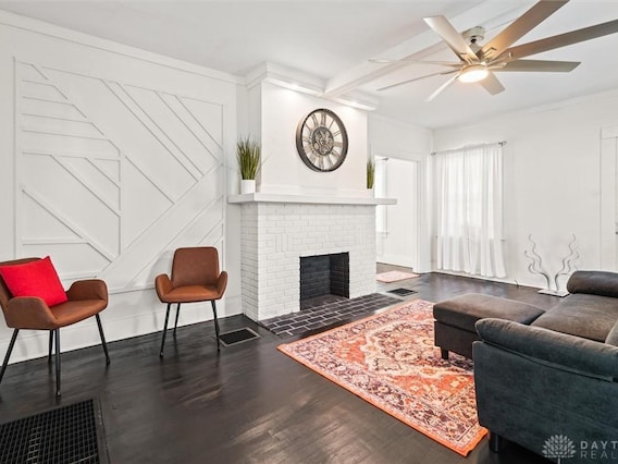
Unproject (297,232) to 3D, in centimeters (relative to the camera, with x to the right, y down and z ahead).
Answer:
(-14, 1, 402)

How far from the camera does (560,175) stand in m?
4.85

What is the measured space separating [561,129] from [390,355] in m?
4.60

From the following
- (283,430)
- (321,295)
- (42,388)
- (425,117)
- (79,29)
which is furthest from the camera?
(425,117)

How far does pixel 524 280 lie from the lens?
529 centimetres

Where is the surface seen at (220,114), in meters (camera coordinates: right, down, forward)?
(-1.04, -1.38, 3.83)

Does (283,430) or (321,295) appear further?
(321,295)

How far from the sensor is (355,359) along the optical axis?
8.77 ft

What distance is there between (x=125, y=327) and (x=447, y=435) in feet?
9.77

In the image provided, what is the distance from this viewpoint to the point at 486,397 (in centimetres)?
163

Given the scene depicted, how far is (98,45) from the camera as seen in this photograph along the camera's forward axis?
307 centimetres

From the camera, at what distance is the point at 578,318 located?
2171 mm

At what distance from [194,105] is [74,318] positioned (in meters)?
2.44

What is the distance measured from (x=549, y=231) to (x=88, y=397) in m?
6.04

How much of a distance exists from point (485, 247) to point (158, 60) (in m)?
5.55

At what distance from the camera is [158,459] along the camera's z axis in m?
1.64

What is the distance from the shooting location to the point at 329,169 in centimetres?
432

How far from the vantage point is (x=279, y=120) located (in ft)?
12.8

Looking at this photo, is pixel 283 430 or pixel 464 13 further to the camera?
pixel 464 13

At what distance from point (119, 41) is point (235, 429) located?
11.6 feet

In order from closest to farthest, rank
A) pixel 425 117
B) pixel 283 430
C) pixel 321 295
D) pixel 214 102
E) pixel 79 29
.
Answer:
pixel 283 430 → pixel 79 29 → pixel 214 102 → pixel 321 295 → pixel 425 117

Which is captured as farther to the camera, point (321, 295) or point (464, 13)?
point (321, 295)

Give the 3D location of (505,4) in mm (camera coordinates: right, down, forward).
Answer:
(1446, -1668, 2351)
